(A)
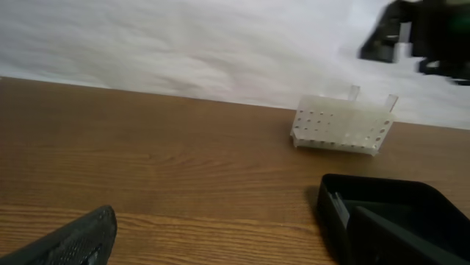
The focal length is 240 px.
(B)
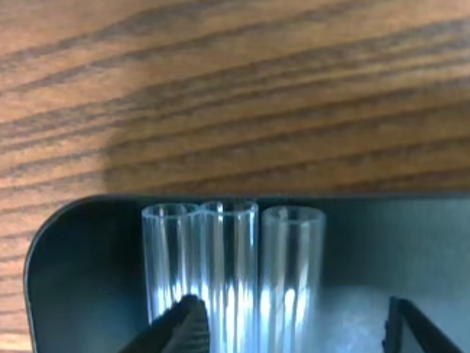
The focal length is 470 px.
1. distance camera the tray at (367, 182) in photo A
roughly 34.9 cm
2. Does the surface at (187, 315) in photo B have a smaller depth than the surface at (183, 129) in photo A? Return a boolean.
true
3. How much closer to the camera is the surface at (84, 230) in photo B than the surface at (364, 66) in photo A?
46.6 cm
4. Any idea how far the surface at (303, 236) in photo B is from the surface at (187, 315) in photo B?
roughly 5.0 cm
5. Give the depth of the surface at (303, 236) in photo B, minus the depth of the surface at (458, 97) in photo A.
-50.8 cm
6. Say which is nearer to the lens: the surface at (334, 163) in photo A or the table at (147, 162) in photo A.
the table at (147, 162) in photo A
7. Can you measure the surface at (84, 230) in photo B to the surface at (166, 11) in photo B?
roughly 6.7 cm
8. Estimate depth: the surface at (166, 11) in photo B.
roughly 14.3 cm
